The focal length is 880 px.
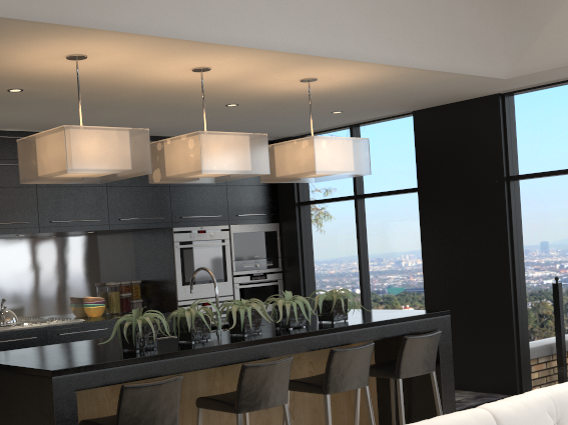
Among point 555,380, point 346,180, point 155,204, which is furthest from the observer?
point 346,180

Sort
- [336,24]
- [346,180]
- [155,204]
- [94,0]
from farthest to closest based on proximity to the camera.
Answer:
1. [346,180]
2. [155,204]
3. [336,24]
4. [94,0]

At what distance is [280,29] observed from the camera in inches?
210

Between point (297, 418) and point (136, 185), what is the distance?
3.17 meters

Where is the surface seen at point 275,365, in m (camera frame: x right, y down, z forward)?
(-0.04, 0.85, 4.90)

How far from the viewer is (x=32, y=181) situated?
5.01 metres

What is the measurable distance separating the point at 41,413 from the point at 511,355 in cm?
453

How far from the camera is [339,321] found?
585 centimetres

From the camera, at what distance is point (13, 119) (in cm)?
688

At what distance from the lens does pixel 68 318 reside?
785cm

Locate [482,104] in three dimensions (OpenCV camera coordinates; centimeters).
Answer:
(165, -90, 768)

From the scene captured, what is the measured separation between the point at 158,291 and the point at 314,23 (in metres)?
3.96

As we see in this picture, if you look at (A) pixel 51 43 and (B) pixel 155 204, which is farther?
(B) pixel 155 204

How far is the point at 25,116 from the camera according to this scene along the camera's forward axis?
6790 mm

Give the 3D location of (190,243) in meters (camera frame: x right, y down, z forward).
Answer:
(-0.91, 0.30, 8.62)

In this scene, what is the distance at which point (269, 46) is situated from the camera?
5.25m

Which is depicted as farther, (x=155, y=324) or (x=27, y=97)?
(x=27, y=97)

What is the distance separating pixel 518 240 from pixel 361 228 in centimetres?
169

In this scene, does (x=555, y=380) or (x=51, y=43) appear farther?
(x=555, y=380)

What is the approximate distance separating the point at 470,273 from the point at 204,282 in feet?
8.38

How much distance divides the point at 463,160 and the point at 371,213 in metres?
1.21

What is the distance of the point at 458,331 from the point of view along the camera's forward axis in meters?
7.88

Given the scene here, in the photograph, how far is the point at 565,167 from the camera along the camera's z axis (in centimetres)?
726
